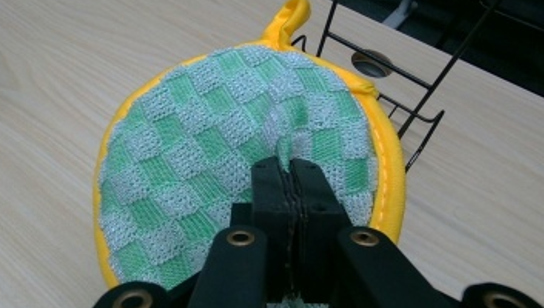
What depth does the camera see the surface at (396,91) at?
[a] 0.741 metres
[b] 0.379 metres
[b]
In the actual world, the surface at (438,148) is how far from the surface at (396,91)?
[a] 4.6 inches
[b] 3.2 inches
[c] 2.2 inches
[b]
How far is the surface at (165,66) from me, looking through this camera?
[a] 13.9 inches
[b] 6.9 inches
[a]
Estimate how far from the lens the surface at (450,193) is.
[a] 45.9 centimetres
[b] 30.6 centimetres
[b]
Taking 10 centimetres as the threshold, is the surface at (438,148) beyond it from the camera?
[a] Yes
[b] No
[a]
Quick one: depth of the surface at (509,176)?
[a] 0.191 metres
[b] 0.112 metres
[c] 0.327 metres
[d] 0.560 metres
[c]
